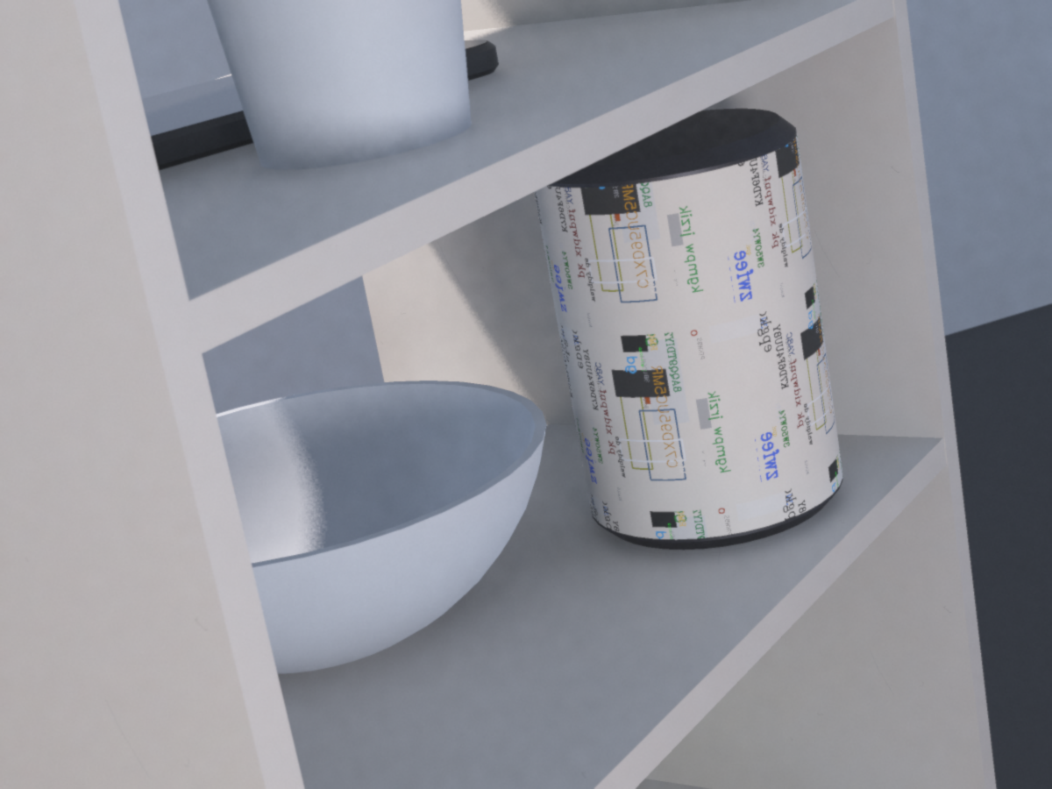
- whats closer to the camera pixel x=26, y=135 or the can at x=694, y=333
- Pixel x=26, y=135
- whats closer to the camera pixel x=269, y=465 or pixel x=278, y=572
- Pixel x=278, y=572
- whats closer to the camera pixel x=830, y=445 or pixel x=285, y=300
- Pixel x=285, y=300
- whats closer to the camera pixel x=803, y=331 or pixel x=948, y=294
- Pixel x=803, y=331
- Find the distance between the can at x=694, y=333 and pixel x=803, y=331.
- 3 cm
